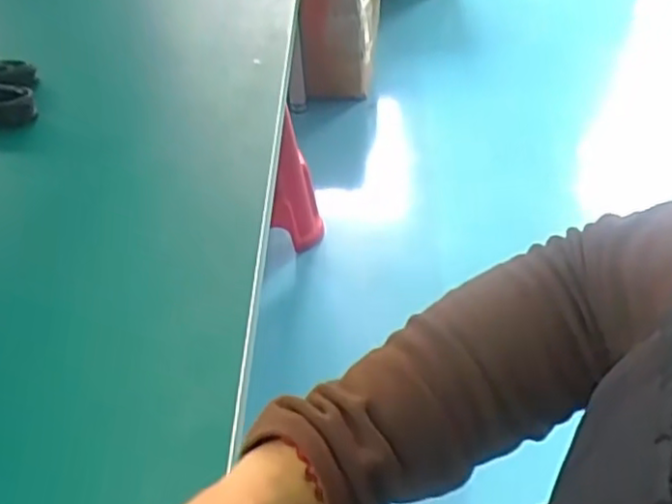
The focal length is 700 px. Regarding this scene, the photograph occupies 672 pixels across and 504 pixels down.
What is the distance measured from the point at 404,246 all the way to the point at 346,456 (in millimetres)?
1152

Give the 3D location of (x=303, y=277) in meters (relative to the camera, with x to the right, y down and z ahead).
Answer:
(-0.065, 0.050, 1.381)

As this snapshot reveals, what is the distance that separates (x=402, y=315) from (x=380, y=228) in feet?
0.649

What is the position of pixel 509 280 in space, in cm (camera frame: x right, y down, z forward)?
(8.2, 1.3, 33.5)

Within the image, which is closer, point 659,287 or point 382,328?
point 659,287

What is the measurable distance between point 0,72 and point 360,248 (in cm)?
86.4

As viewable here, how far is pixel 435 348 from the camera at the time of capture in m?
0.317

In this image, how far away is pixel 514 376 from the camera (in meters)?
0.314

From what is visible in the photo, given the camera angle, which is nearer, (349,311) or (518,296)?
(518,296)

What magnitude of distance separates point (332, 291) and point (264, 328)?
15.7 cm

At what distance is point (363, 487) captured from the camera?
0.965 feet

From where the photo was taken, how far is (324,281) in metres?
1.393

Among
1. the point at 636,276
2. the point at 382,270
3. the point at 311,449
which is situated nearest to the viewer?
the point at 311,449

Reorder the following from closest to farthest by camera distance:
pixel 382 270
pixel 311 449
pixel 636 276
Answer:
pixel 311 449 < pixel 636 276 < pixel 382 270

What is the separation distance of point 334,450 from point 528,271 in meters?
0.126

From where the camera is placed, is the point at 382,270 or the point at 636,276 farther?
the point at 382,270

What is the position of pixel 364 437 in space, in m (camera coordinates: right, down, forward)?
(0.012, 0.078, 0.294)

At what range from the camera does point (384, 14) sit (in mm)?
1622

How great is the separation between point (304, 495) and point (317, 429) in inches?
1.07

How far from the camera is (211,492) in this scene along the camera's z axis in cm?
28.1

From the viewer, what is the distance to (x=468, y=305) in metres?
0.333

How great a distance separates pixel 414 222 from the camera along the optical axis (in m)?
1.435

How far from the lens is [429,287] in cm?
147.6
